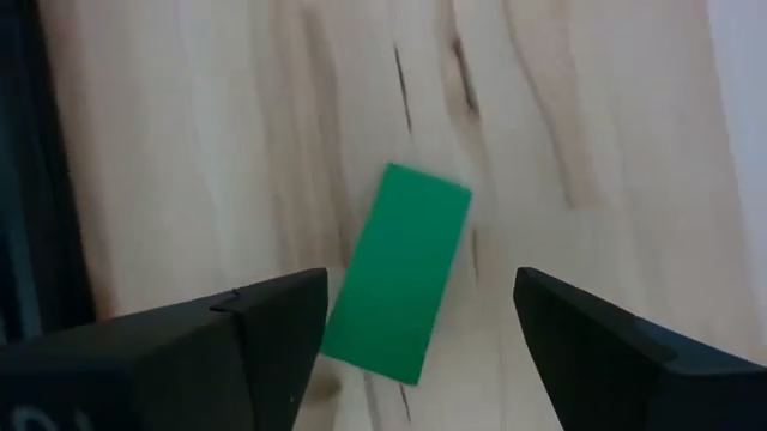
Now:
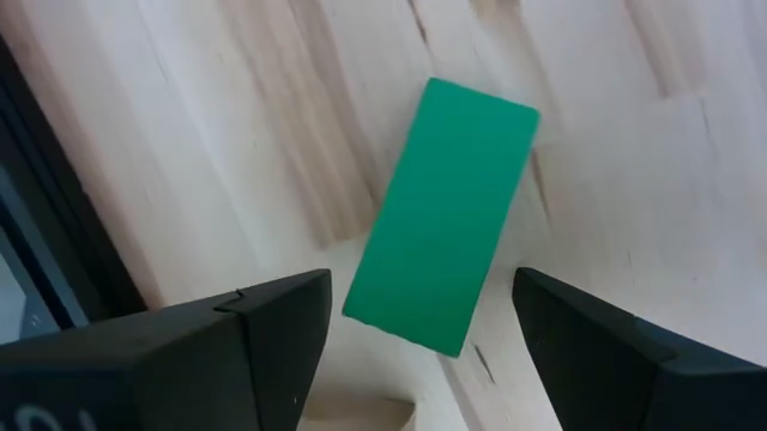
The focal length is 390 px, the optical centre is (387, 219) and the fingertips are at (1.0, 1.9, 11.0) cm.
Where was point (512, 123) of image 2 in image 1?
[451, 199]
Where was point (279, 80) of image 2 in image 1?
[289, 136]
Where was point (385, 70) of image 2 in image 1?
[375, 145]
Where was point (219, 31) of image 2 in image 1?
[250, 89]
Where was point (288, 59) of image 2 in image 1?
[300, 118]
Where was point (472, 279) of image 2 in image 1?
[426, 318]
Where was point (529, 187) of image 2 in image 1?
[466, 254]
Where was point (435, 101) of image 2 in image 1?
[394, 180]
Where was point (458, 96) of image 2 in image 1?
[412, 177]
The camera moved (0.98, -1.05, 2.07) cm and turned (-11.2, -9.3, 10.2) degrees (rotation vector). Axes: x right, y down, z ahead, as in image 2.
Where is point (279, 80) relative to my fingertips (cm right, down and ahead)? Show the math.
In image 1: (289, 136)
Lens distortion: small
Corrected for the turn = (289, 136) rotated by (11.2, 9.3, -10.2) degrees = (330, 70)
Shift in x = 330 - 279 = 51 px
Pixels from centre = 330 - 387 = -57 px
Depth = (focal length * move right - pixels from centre * move ahead) / shift = (390 * 0.98 - (-57) * 2.07) / 51 = (382.2 - (-117.99)) / 51 = 500.19 / 51 = 9.8 cm
Right of the camera = (x - centre x) * depth / focal length = (279 - 387) * 9.8 / 390 = -2.7 cm
Down from the camera = (y - centre y) * depth / focal length = (80 - 219) * 9.8 / 390 = -3.5 cm
From the fingertips = (right, down, depth) - fingertips = (-2.7, -3.5, 9.8) - (1.0, 1.9, 11.0) = (-3.7, -5.4, -1.2) cm
Between the fingers? no
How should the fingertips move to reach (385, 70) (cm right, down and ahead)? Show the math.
In image 1: (375, 145)
Lens distortion: small
Corrected for the turn = (375, 145) rotated by (11.2, 9.3, -10.2) degrees = (419, 59)
Shift in x = 419 - 385 = 34 px
Pixels from centre = 419 - 387 = 32 px
Depth = (focal length * move right - pixels from centre * move ahead) / shift = (390 * 0.98 - 32 * 2.07) / 34 = (382.2 - 66.24) / 34 = 315.96 / 34 = 9.3 cm
Right of the camera = (x - centre x) * depth / focal length = (385 - 387) * 9.3 / 390 = 0.0 cm
Down from the camera = (y - centre y) * depth / focal length = (70 - 219) * 9.3 / 390 = -3.6 cm
From the fingertips = (right, down, depth) - fingertips = (0.0, -3.6, 9.3) - (1.0, 1.9, 11.0) = (-1.0, -5.5, -1.7) cm
Between the fingers? no
